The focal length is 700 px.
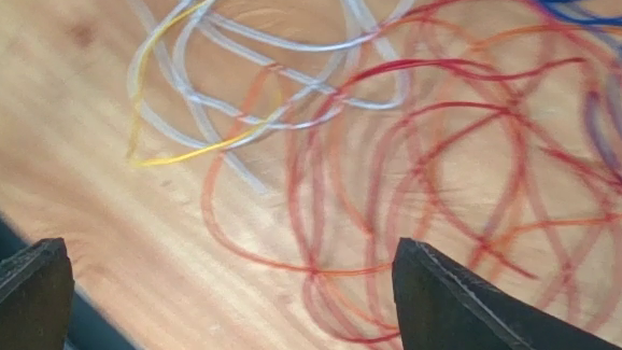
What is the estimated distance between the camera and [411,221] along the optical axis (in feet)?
1.077

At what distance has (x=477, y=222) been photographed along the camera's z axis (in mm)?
320

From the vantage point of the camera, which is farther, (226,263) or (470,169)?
(226,263)

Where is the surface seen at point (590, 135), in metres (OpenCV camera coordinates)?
(0.117, -0.017, 0.309)

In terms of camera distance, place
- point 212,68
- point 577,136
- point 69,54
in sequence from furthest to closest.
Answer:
point 69,54 → point 212,68 → point 577,136

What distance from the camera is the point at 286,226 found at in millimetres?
345

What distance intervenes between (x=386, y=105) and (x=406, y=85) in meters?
0.013

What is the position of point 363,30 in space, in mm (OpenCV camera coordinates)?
(24, -69, 338)

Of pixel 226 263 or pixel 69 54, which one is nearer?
pixel 226 263

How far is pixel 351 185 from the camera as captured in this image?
33.7 centimetres

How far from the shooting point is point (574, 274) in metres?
0.309

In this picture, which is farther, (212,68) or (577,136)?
(212,68)

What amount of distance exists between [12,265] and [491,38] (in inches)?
10.02

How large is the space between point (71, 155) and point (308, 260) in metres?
0.149

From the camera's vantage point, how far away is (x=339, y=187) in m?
0.338

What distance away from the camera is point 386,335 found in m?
0.329

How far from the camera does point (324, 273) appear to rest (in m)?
0.338

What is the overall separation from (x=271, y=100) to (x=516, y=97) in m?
0.114

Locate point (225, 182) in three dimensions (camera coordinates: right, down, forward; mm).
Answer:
(-45, 4, 355)

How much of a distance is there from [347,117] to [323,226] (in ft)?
0.176

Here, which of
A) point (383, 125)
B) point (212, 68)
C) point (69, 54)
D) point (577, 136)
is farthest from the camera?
point (69, 54)

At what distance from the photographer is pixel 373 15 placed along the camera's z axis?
33.7 centimetres

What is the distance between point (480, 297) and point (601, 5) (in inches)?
9.53
